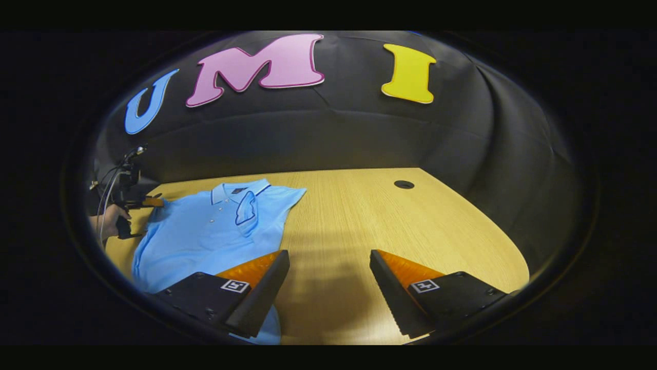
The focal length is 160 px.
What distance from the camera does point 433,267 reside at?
0.159 m

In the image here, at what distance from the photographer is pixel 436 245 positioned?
0.196 metres

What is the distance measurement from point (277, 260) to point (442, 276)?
13.6cm

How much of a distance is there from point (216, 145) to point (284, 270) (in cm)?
48.1

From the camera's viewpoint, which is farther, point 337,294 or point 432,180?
point 432,180

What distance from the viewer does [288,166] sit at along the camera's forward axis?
0.480 metres

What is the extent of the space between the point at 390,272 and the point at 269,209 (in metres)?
0.272

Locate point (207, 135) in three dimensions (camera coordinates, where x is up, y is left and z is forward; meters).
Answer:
(0.222, 0.383, 0.322)

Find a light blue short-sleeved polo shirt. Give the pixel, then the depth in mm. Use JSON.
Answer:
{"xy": [205, 234], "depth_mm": 227}

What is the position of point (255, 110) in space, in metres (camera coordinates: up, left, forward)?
(0.257, 0.193, 0.305)

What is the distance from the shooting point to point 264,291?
7.4cm

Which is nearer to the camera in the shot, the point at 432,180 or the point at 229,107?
the point at 229,107

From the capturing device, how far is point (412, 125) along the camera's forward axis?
14.42 inches

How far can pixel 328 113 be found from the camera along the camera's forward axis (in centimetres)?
34.4

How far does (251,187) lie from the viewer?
386mm

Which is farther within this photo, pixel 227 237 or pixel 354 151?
pixel 354 151

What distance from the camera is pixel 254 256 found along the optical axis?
0.651 ft

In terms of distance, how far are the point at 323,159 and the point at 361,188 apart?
167 millimetres
